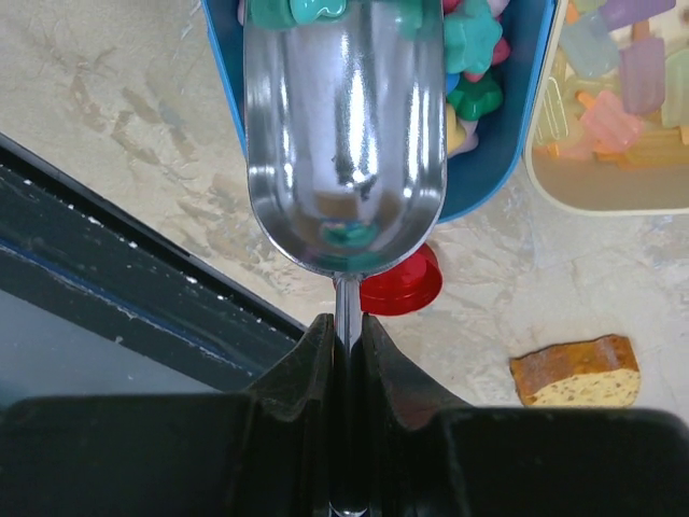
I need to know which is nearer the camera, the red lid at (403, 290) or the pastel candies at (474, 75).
The pastel candies

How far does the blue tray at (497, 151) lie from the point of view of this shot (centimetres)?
Approximately 16.4 cm

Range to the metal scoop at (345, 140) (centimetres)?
Approximately 12.3 cm

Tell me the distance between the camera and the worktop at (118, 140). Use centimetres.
Approximately 20.6 cm

